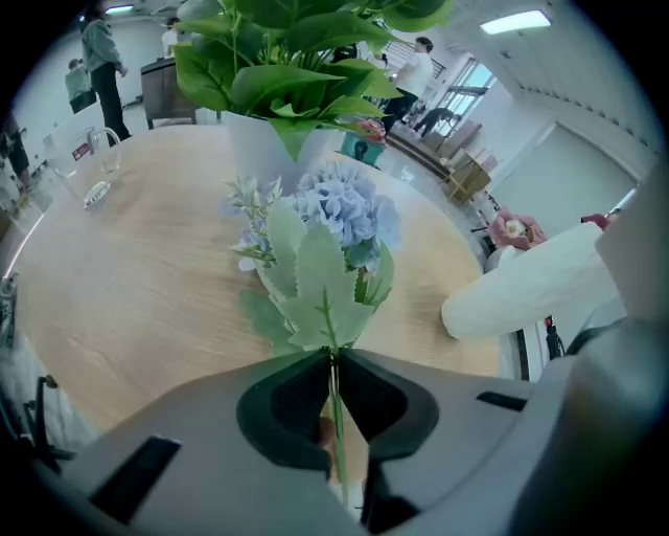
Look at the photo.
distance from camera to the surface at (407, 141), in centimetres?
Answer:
Maybe 244.4 cm.
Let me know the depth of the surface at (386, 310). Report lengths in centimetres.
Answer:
Looks like 16.4 cm.
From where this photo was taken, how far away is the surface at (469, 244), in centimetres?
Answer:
Its depth is about 157.2 cm.
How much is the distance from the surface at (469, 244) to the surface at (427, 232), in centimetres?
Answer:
My estimate is 200.2 cm.
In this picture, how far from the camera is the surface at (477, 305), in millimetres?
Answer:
Close to 142 mm.
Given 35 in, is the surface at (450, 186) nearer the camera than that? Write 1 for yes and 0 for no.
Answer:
0
